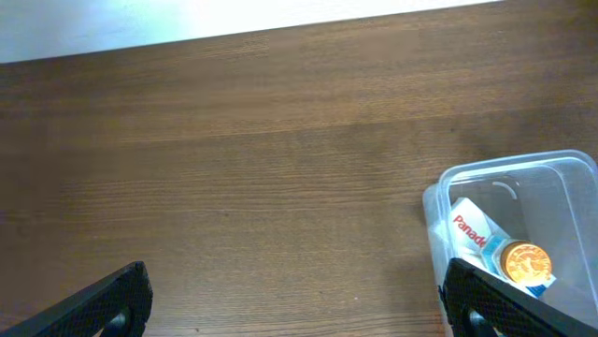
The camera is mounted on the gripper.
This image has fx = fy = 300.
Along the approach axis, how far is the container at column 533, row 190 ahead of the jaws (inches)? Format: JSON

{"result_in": 9.2}

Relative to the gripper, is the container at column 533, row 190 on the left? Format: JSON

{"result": false}

